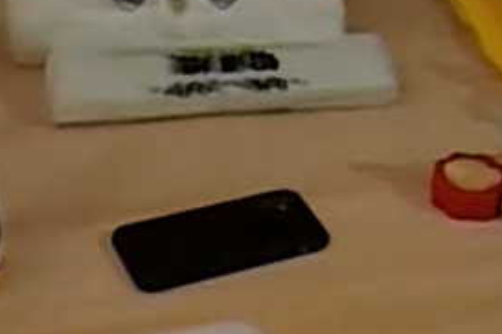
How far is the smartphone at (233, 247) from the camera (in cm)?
87.4
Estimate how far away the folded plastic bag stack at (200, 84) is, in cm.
98.0
